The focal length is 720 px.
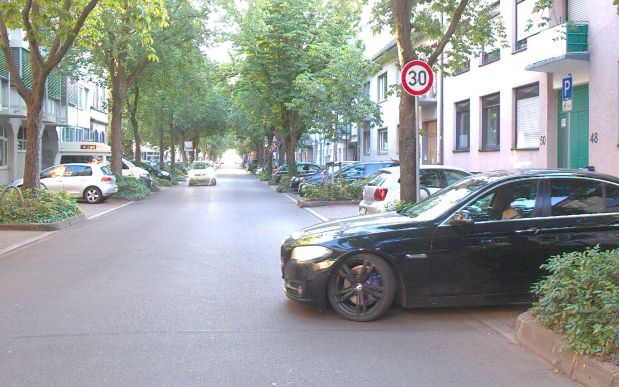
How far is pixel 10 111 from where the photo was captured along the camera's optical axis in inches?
1219

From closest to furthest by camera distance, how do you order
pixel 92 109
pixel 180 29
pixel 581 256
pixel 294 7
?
pixel 581 256, pixel 180 29, pixel 294 7, pixel 92 109

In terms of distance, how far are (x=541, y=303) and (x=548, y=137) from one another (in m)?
15.4

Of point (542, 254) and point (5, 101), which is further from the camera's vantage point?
point (5, 101)

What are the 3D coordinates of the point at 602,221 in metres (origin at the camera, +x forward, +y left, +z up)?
(7.21, -2.95, -0.27)

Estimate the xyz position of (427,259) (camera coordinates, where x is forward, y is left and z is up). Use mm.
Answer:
(7075, -1153, -618)

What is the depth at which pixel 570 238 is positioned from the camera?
7.19 m

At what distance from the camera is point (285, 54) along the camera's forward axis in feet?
124

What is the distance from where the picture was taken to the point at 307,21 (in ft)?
118

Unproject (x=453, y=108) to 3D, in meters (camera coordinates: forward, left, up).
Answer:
(29.88, -6.02, 3.37)

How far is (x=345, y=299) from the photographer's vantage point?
7225mm

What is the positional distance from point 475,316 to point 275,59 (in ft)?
109

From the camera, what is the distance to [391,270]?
7128mm

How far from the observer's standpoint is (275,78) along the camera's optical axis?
3911 cm

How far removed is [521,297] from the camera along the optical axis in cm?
736

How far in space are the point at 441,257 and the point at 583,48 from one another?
1327cm

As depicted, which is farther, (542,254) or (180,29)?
(180,29)

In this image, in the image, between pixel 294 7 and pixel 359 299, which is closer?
pixel 359 299

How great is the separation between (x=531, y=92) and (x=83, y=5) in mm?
13342

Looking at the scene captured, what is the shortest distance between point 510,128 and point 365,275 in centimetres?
1792

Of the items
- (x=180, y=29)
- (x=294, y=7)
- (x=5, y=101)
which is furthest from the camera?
(x=294, y=7)

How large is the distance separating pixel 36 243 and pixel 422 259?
1040 centimetres

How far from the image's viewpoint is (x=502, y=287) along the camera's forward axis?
23.8 feet
